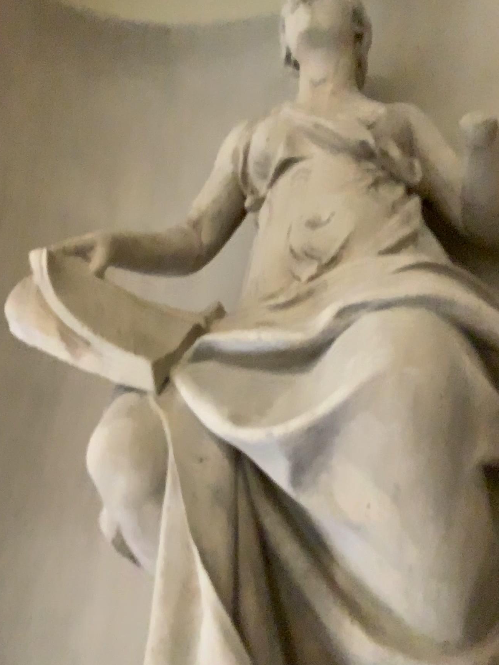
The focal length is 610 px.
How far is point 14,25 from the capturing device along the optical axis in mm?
3044

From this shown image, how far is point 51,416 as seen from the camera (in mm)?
2518

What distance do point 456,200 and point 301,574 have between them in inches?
57.0

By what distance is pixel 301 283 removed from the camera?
178 cm

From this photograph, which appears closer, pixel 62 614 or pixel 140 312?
pixel 140 312

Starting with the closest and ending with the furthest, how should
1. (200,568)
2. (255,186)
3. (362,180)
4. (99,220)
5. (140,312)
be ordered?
(200,568) < (140,312) < (362,180) < (255,186) < (99,220)

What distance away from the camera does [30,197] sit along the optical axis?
9.31ft

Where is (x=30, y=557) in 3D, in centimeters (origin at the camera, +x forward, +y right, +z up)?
(232, -84, -86)

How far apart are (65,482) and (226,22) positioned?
2.68m

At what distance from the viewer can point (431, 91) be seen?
2.76 metres

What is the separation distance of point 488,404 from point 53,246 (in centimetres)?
117

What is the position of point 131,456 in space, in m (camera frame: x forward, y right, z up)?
(1.31, -0.25, -0.27)

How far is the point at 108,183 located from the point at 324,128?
4.42 feet

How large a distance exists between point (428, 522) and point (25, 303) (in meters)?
1.07

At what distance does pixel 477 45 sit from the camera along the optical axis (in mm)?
2659

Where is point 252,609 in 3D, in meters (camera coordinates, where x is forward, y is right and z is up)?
(1.16, 0.01, -0.53)

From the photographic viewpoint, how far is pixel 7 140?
285 centimetres

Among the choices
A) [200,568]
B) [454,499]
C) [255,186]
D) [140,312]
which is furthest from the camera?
[255,186]

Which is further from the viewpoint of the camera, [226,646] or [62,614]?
[62,614]

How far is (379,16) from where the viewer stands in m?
3.13

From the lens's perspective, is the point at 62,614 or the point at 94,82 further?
the point at 94,82

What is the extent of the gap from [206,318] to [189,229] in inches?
25.3

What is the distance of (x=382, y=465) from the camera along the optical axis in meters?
1.04
